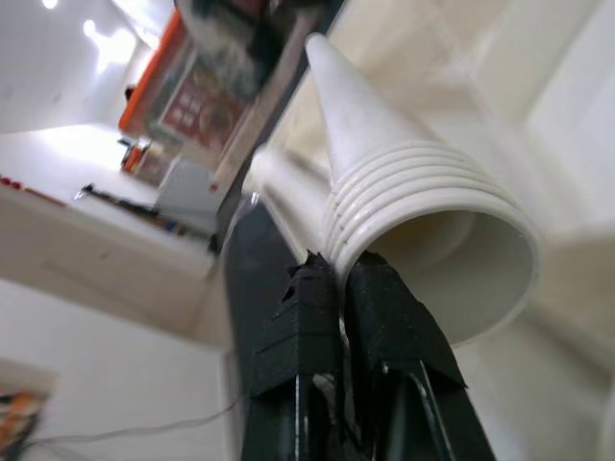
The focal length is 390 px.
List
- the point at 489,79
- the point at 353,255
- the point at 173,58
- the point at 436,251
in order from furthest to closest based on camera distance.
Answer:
the point at 173,58 > the point at 489,79 > the point at 436,251 > the point at 353,255

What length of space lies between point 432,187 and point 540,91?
0.326 ft

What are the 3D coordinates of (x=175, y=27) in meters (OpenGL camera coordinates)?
(-0.320, 0.479, -0.911)

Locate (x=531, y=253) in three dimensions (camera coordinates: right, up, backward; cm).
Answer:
(5.4, -0.6, -9.4)

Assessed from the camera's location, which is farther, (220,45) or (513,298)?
(220,45)

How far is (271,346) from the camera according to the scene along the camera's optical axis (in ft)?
0.220

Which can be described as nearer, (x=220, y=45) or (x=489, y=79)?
(x=489, y=79)

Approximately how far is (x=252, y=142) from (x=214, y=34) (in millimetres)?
272

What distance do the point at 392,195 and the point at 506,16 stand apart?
0.514 feet

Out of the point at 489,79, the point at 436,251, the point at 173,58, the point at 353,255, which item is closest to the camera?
the point at 353,255

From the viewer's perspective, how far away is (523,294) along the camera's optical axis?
0.097 meters

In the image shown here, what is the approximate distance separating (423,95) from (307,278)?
18.5cm

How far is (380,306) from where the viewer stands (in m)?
0.071

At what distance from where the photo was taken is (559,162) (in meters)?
0.126

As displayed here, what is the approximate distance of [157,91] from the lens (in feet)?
3.110

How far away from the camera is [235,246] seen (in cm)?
45.9

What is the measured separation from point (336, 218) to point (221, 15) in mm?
1025

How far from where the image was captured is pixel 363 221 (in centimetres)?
8.8

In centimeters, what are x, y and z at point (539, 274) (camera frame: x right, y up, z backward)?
(5.6, -1.1, -9.4)

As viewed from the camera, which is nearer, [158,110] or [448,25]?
[448,25]

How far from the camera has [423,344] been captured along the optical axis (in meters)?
0.065

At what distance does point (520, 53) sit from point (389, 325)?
0.512ft

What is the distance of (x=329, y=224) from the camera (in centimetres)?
9.9
